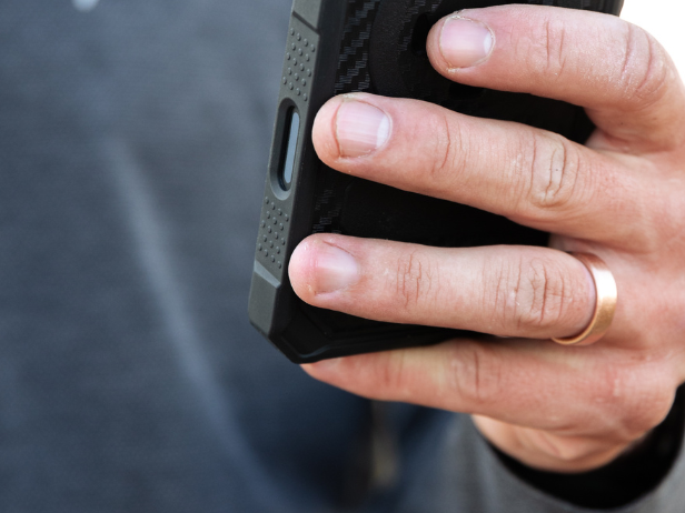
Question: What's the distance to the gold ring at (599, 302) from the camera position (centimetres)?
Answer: Looks like 39.5 centimetres.

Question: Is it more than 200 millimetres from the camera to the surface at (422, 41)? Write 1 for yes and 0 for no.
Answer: 1

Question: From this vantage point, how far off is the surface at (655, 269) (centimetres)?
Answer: Approximately 41.1 centimetres.

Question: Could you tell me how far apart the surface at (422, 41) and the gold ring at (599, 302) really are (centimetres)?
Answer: About 7.2 centimetres.

